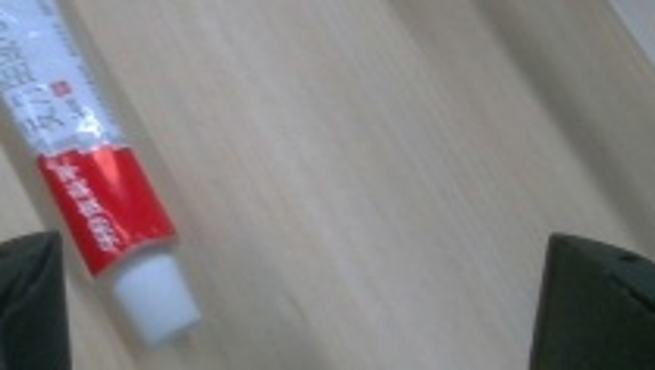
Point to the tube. column 45, row 86
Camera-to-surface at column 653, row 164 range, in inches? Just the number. 7.7
